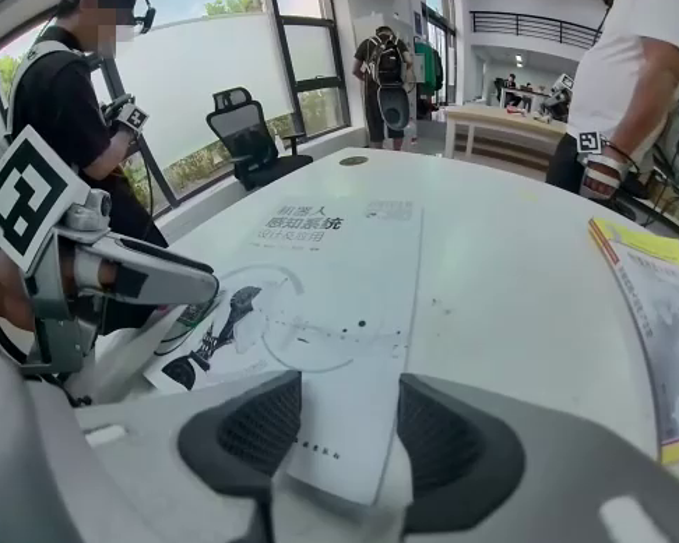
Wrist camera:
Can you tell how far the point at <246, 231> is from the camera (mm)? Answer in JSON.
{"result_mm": 259}
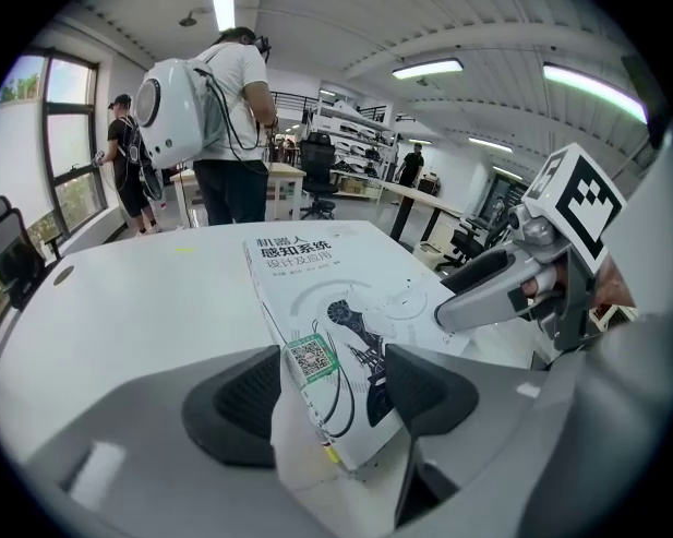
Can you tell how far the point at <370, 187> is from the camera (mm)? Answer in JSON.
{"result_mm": 3731}
